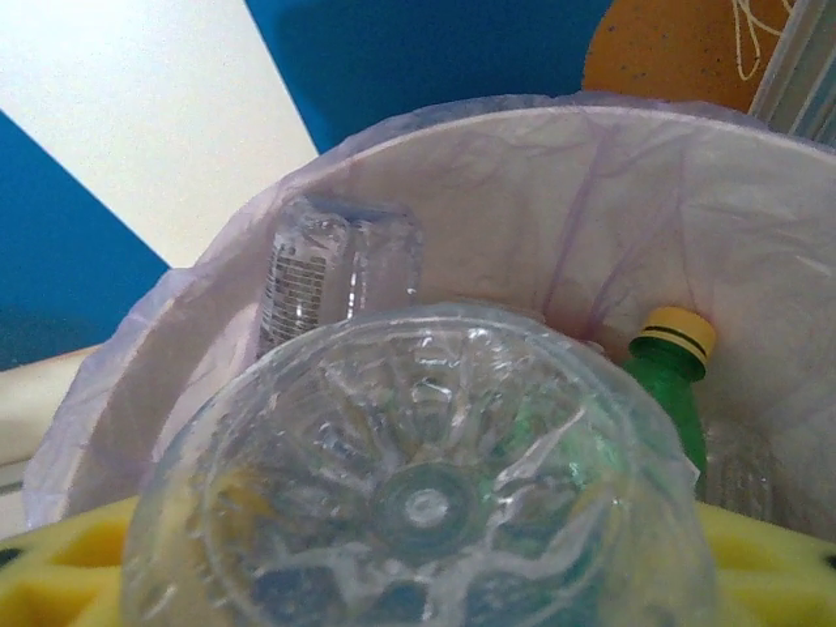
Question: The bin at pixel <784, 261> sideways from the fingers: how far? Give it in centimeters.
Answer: right 12.4 cm

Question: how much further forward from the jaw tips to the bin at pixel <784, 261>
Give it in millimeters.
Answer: 96 mm

